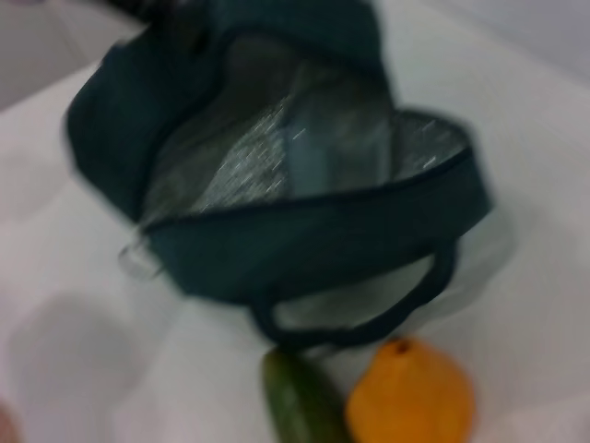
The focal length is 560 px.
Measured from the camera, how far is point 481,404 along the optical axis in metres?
0.346

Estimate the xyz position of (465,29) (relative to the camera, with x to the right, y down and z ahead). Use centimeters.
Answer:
(16.0, -19.0, 55.2)

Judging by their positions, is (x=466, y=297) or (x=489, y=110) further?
(x=489, y=110)

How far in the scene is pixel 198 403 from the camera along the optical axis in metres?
0.395

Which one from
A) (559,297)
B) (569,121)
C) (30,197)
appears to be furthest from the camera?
(30,197)

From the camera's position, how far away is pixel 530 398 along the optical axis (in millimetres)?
343

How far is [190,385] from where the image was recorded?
0.405 m

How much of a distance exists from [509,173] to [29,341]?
1.344 feet

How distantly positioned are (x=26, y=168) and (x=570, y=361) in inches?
22.23

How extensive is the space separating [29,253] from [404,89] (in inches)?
15.15

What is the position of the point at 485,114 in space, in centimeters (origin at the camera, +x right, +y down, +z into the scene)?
(15.9, -9.4, 48.7)

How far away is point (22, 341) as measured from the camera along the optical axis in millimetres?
464

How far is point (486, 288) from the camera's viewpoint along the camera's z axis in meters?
0.391

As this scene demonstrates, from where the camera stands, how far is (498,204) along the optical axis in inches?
16.85

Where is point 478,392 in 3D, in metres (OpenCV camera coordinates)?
(0.111, 0.106, 0.352)

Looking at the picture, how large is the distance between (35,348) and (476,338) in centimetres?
34.3

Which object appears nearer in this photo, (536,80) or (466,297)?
(466,297)

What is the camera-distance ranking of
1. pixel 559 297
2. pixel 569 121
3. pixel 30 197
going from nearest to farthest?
pixel 559 297 → pixel 569 121 → pixel 30 197

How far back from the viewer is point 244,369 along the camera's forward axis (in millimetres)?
402

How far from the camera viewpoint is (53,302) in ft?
1.584

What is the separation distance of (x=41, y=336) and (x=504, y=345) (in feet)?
1.177

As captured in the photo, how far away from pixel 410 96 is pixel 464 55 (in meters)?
0.071

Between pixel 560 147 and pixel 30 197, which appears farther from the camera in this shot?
pixel 30 197
